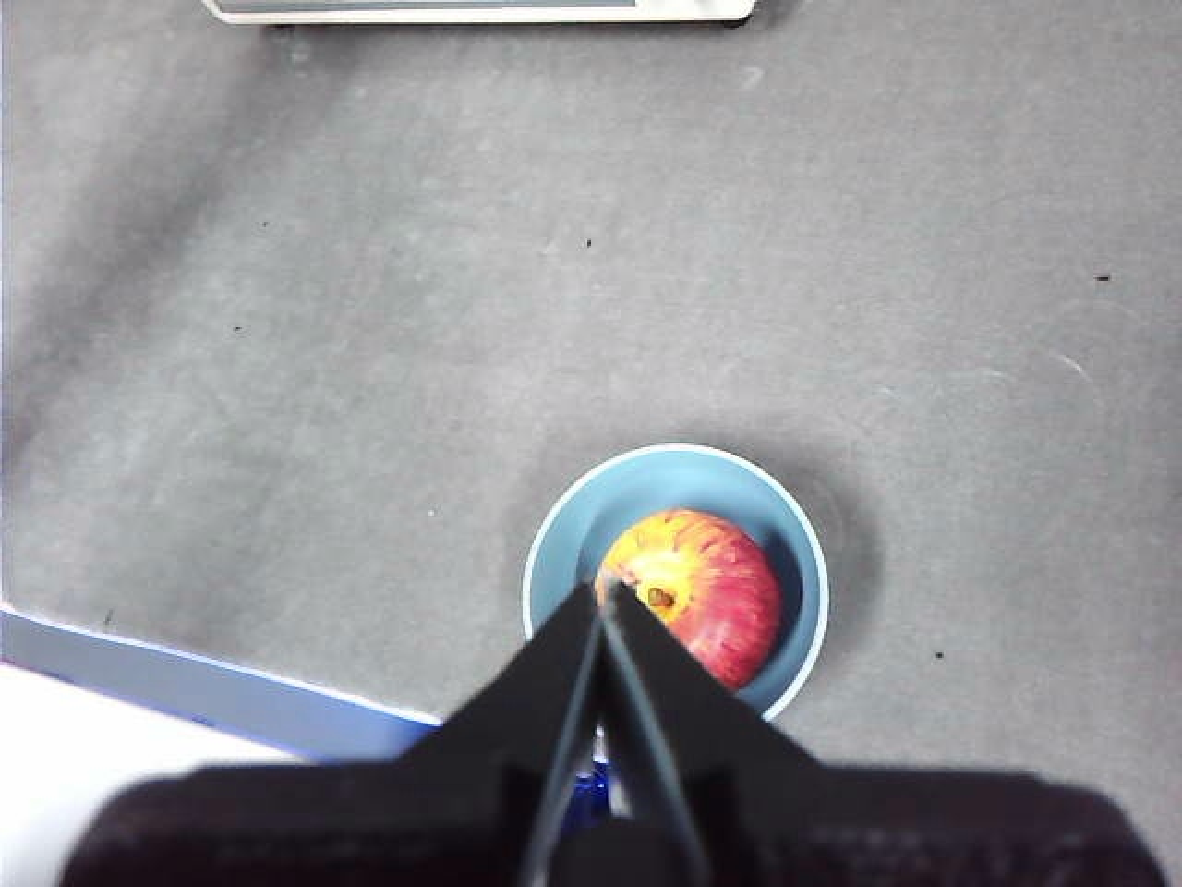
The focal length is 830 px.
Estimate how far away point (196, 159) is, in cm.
55.2
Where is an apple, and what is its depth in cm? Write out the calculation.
Location: (697, 594)
Opposite edges: (637, 521), (775, 645)
Span in pixels = sqrt((775 - 637)^2 + (645 - 521)^2) = 186 px
Physical span ≈ 7.0 cm
Distance = focal length * physical span / span in pixels = 830 * 7.0 / 186 = 31.2 cm
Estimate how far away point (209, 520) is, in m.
0.458
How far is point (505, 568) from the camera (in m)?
0.406
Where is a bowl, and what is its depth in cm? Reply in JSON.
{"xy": [556, 555], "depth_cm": 35.6}
